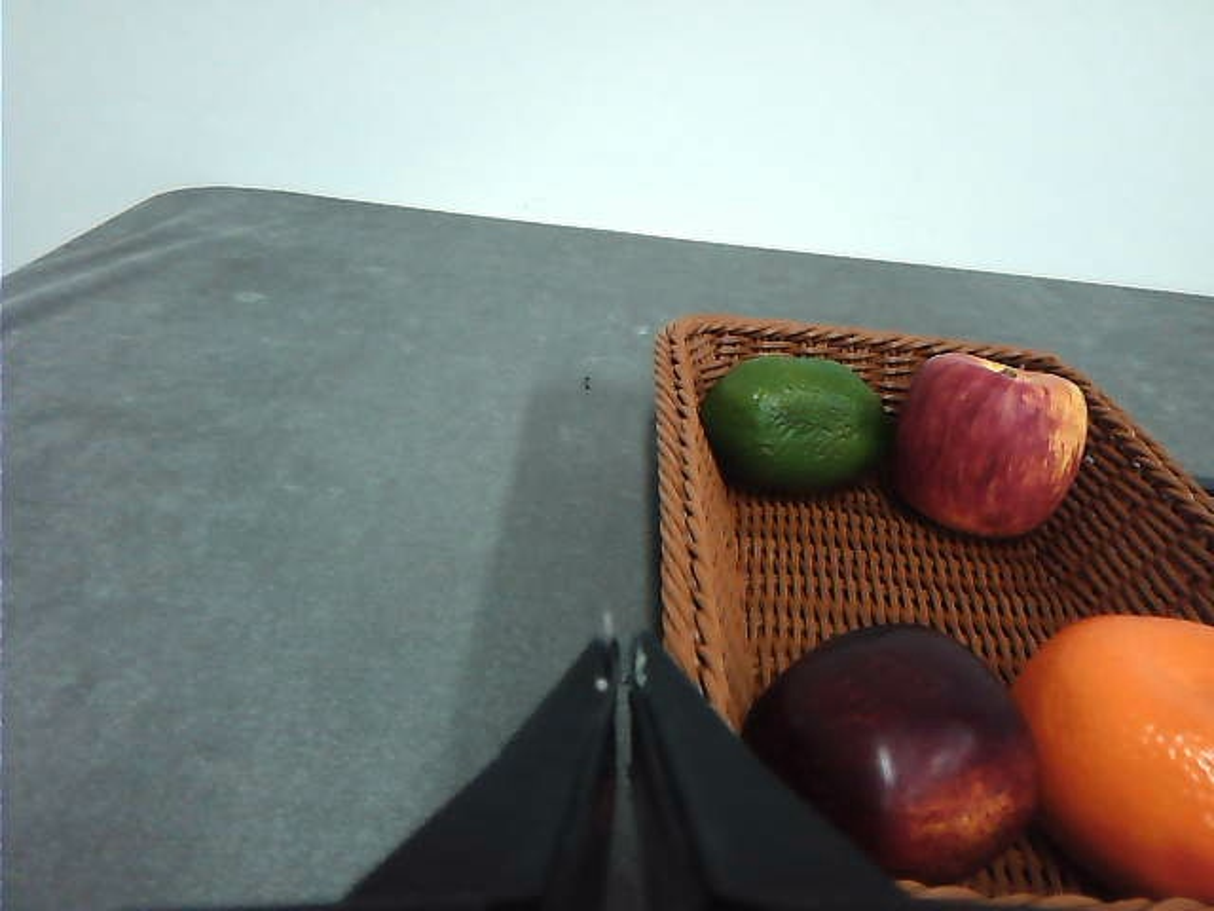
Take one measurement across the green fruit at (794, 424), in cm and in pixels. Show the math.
True size: about 6.0 cm
Edges: (794, 355), (794, 496)
Size in pixels = 496 - 355 = 141 px
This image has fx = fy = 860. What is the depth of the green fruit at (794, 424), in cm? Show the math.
Depth = focal length * true size / size in pixels = 860 * 6.0 / 141 = 36.6 cm
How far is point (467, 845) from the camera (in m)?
0.08
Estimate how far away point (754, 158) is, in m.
0.69
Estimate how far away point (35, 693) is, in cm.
25.6
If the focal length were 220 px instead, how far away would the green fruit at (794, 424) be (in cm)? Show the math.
Depth = focal length * true size / size in pixels = 220 * 6.0 / 141 = 9.4 cm
